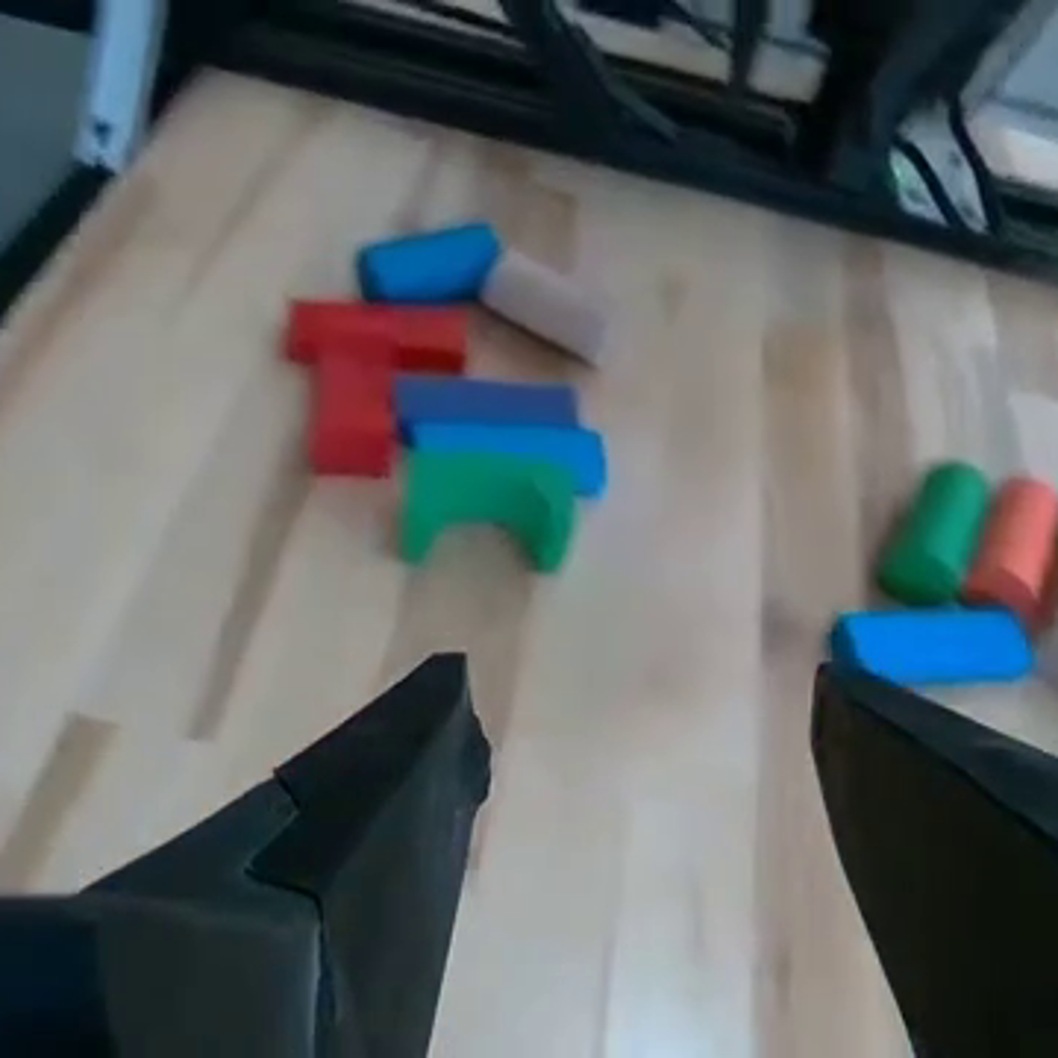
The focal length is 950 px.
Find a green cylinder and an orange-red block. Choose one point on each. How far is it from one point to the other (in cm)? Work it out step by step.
Green cylinder: at (924, 559), depth: about 37.1 cm
Orange-red block: at (1015, 553), depth: about 37.5 cm
Offset across the image: about 3.8 cm
Depth offset = 37.5 - 37.1 = 0.4 cm
Straight-line distance = sqrt(offset across the image^2 + depth offset^2) = sqrt(3.8^2 + 0.4^2) = 3.8 cm
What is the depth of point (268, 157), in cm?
48.5
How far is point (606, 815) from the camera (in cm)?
30.8
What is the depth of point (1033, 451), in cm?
46.1
